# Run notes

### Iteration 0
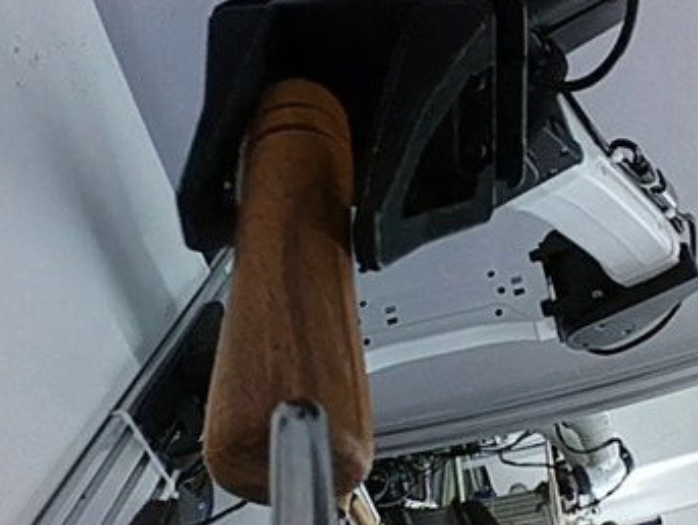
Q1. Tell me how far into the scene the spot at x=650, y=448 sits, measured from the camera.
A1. Its depth is about 492 cm.


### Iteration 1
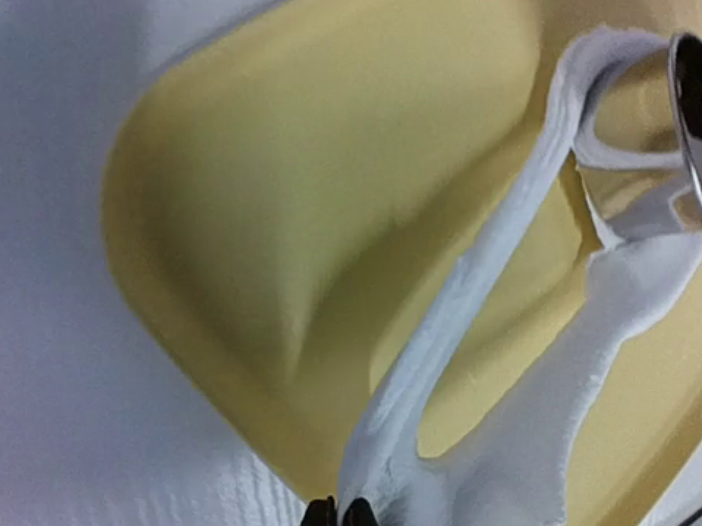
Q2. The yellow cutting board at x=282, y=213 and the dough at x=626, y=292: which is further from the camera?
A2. That would be the dough.

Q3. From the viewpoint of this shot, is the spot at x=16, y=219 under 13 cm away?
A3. Yes.


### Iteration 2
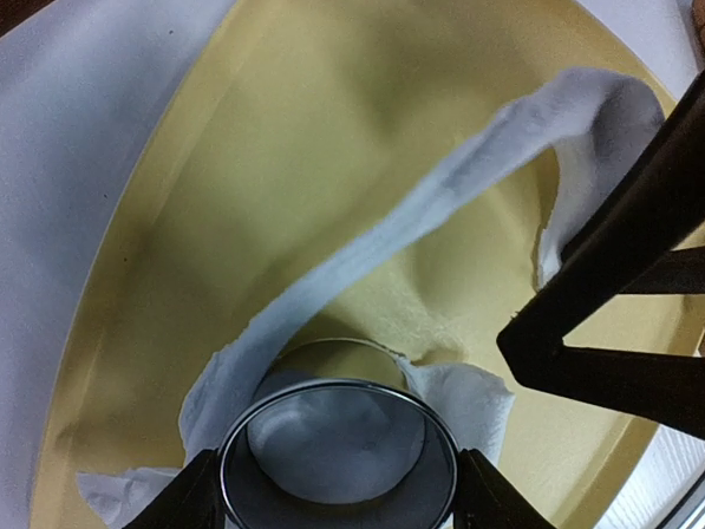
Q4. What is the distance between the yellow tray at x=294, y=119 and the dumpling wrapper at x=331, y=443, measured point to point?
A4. It comes to 10 cm.


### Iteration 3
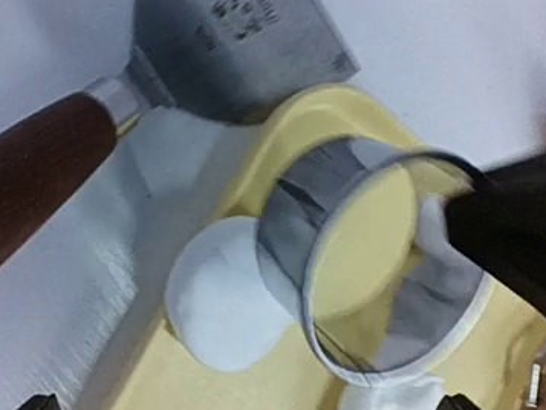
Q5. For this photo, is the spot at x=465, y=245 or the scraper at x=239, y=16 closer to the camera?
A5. The spot at x=465, y=245, I think.

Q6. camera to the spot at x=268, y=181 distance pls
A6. The camera is 20 cm from the spot at x=268, y=181.

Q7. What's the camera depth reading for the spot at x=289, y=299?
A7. The spot at x=289, y=299 sits about 13 cm away.


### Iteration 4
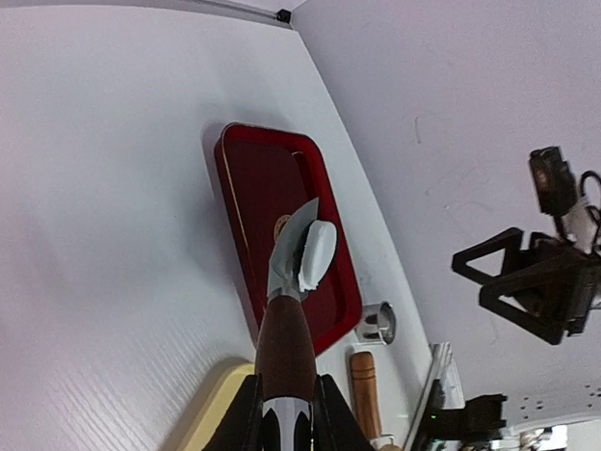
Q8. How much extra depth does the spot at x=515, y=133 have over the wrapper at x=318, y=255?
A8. Estimated 18 cm.

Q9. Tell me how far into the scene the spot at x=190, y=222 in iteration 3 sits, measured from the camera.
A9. Approximately 19 cm.

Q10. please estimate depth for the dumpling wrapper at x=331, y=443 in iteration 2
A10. Roughly 11 cm from the viewpoint.

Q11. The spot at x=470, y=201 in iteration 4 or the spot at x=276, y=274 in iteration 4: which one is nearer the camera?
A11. Looks like the spot at x=276, y=274 in iteration 4.

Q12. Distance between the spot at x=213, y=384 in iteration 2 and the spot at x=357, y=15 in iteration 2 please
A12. approx 12 cm

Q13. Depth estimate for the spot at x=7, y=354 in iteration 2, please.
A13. That's 11 cm.

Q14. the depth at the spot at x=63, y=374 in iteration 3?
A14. It's roughly 17 cm from the lens.

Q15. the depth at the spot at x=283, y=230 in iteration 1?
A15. That's 11 cm.

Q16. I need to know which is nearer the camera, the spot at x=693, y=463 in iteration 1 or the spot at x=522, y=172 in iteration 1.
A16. It looks like the spot at x=522, y=172 in iteration 1 is nearer.

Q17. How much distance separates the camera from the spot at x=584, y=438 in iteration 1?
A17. Estimated at 16 cm.

